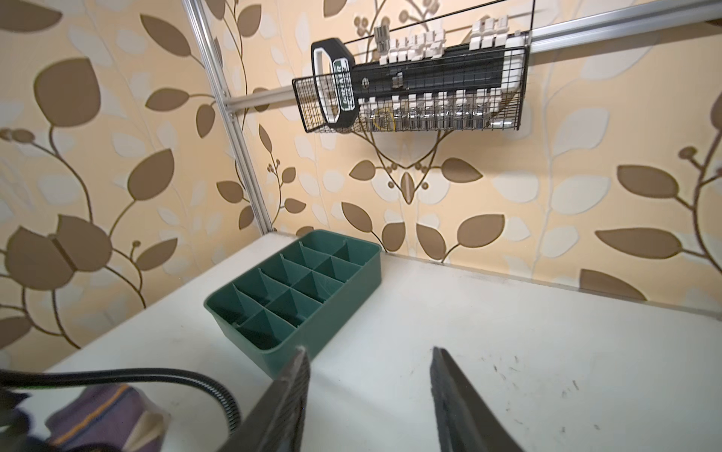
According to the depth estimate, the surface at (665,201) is 39.7 centimeters from the camera.
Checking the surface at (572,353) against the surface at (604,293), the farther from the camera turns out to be the surface at (604,293).
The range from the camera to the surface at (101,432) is 37.7 centimeters.
